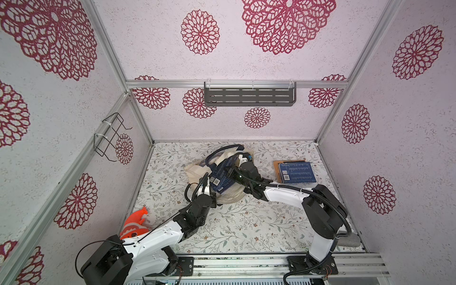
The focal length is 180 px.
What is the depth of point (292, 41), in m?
0.807
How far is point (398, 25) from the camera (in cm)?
70.0
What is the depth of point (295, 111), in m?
1.110
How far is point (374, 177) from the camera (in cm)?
82.1
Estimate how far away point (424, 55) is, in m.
0.608
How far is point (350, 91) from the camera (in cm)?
95.9
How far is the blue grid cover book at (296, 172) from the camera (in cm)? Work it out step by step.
True span ≈ 19.3 cm
Edges: (280, 173), (313, 171)
Span in the image = sqrt((313 - 280)^2 + (173 - 171)^2) = 33 px
Distance = focal length * true span / span in the image = 180 * 19.3 / 33 = 105.3 cm
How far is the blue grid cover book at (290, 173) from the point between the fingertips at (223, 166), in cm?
41.4
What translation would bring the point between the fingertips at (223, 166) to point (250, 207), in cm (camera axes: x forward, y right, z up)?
4.9, 14.2, -21.9
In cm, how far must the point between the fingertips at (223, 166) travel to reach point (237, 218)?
27.4
